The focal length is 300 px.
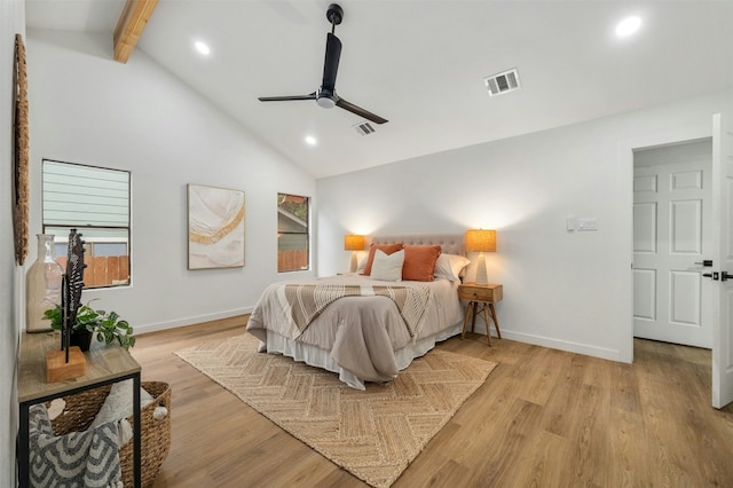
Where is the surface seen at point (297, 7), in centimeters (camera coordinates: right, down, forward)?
(-63, -214, 275)

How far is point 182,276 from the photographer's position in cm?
420

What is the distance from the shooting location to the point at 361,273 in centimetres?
438

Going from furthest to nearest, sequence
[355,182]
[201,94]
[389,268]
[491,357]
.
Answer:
[355,182], [201,94], [389,268], [491,357]

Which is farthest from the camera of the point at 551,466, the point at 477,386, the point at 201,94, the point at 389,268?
the point at 201,94

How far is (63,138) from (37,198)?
71 centimetres

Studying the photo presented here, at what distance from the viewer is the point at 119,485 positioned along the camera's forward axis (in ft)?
3.60

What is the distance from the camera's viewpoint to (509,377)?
8.63ft

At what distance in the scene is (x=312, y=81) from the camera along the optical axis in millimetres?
3588

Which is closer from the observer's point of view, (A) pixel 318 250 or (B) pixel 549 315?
(B) pixel 549 315

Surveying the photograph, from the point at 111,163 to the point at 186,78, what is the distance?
1.51 metres

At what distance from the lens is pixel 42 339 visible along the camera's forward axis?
1430mm

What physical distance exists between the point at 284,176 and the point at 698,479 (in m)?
5.55

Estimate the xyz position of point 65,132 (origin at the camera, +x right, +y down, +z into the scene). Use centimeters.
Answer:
(-329, -122, 332)

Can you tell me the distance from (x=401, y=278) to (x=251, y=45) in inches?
122

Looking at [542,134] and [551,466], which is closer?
[551,466]

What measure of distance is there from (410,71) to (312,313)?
102 inches

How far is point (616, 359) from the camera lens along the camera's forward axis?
9.80 feet

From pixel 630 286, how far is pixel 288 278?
15.7 ft

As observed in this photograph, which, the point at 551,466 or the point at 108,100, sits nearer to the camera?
the point at 551,466

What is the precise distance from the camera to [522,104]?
3162 mm

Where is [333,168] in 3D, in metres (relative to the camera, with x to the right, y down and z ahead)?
(-0.59, -1.35, 5.48)

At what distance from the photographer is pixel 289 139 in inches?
192
